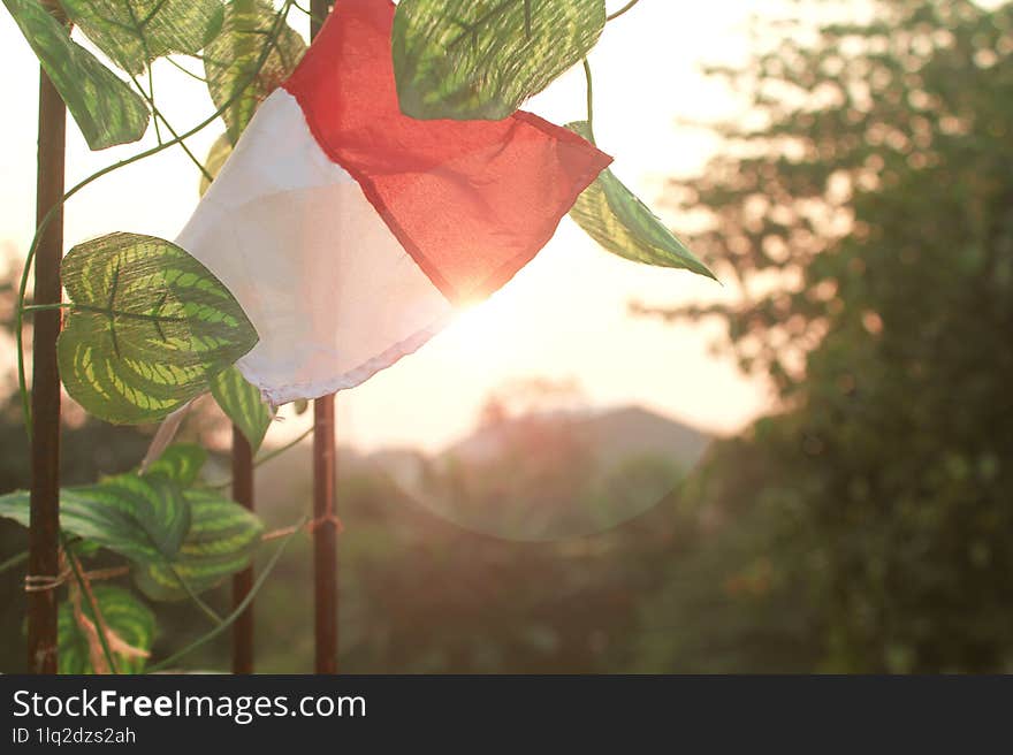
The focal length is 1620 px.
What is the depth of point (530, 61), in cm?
56.4
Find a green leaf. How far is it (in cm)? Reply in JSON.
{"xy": [144, 328], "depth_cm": 59.3}
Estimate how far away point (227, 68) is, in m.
0.656
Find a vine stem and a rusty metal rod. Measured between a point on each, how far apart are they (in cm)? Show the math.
Vine stem: pixel (236, 609), depth ≈ 75.1 cm
Rusty metal rod: pixel (244, 574), depth ≈ 80.0 cm
Difference in the image plane ≈ 1.1 cm
Depth difference = 80.0 − 75.1 = 4.9 cm
Distance = √(difference in the image plane² + depth difference²) = √(1.1² + 4.9²) = 5.0 cm
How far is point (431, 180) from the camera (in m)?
0.621
